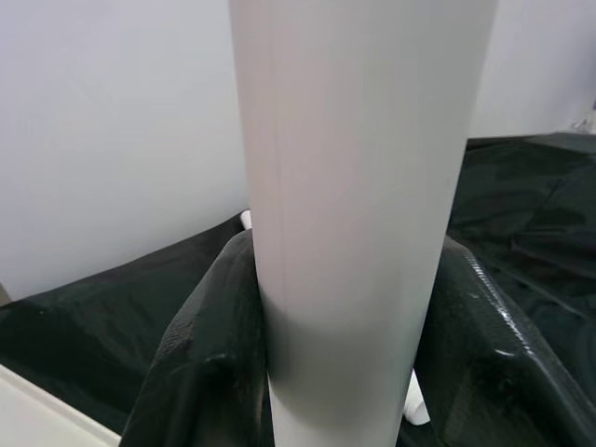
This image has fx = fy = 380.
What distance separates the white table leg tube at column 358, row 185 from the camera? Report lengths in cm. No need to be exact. Close to 5 cm.
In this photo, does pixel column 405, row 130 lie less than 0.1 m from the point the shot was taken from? Yes
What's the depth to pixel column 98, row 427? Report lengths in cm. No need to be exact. Roughly 35 cm.
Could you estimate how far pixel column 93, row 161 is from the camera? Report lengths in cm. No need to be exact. About 51 cm from the camera.
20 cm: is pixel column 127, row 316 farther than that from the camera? Yes
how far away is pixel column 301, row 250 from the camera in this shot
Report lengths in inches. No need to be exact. 2 in or so.
